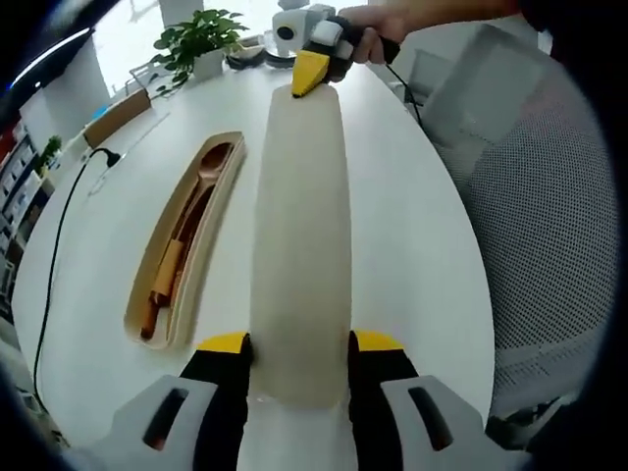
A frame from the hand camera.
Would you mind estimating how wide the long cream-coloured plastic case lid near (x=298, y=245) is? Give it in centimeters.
5.2
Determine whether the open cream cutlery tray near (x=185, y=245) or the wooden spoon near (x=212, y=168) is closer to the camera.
open cream cutlery tray
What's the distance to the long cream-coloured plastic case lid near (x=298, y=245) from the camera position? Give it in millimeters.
102
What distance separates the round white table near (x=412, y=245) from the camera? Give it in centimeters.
15.8
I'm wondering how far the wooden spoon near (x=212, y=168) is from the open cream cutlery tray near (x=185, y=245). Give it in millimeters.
87
